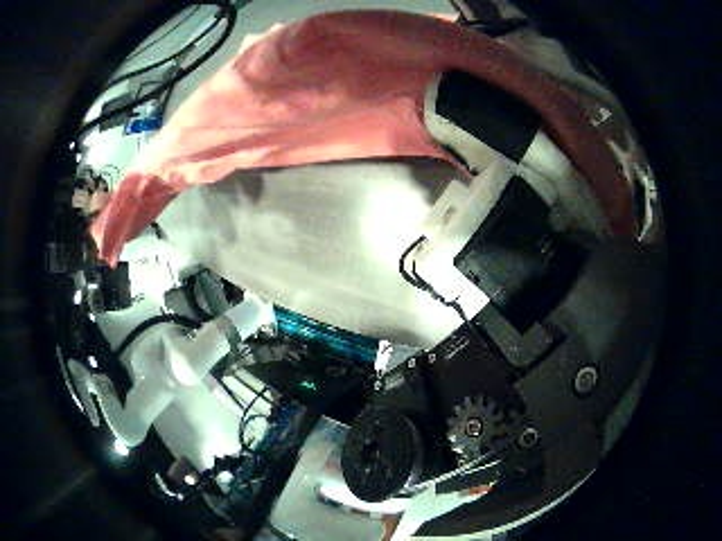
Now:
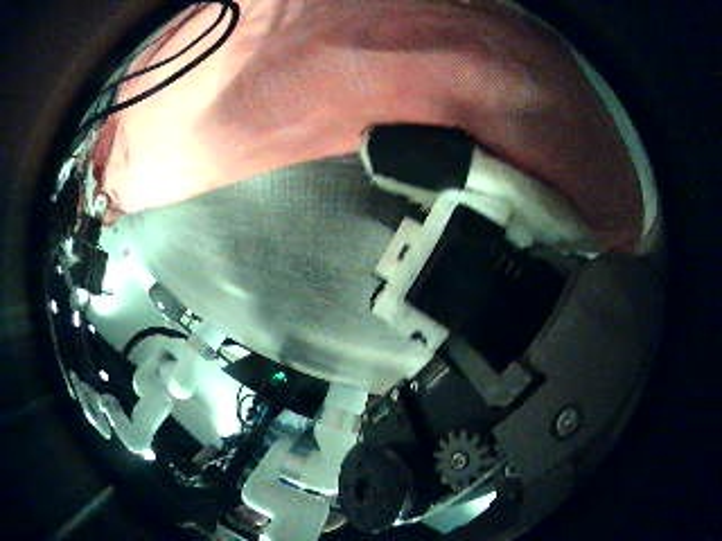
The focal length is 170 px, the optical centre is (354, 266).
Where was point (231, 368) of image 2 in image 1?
[252, 369]
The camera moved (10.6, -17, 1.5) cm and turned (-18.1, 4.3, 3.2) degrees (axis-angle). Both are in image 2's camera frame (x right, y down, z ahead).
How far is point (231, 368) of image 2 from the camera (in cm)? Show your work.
Same point in image 1: (252, 369)
Lens distortion: too large to triangulate
Depth ≈ 44.4 cm
